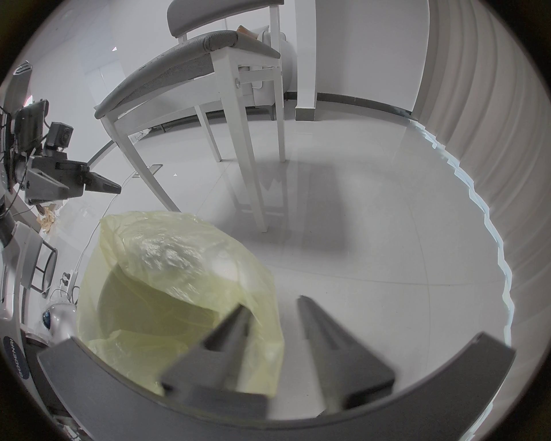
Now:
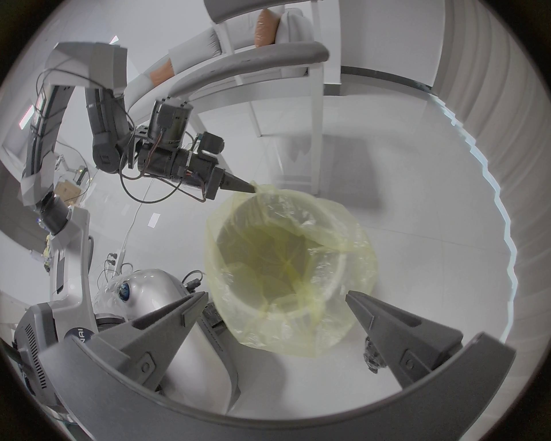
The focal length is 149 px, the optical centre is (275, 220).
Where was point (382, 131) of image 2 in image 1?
[355, 156]
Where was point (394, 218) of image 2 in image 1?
[365, 263]
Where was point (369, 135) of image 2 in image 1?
[340, 160]
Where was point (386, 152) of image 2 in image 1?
[358, 179]
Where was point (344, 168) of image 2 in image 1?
[304, 199]
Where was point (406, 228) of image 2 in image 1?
[381, 274]
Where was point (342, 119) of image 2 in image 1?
[311, 144]
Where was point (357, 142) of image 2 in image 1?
[325, 169]
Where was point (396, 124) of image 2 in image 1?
[372, 149]
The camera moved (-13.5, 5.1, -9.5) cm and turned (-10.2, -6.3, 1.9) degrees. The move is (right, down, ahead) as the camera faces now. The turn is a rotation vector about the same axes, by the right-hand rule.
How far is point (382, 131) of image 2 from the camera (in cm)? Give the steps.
In image 1: (355, 156)
Lens distortion: too large to triangulate
Depth ~ 63.1 cm
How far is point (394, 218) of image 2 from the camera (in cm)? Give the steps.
In image 1: (365, 263)
Lens distortion: too large to triangulate
Depth ~ 44.2 cm
